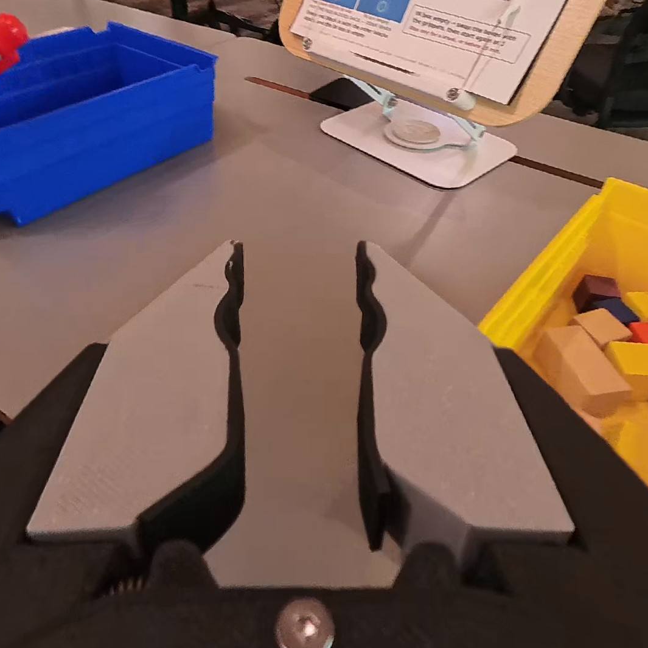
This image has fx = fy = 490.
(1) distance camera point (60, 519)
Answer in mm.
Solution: ~64 millimetres.
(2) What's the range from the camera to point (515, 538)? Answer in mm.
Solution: ~66 millimetres.
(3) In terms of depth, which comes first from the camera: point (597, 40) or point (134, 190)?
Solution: Point (134, 190).
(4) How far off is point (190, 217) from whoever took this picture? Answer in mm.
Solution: ~500 millimetres.
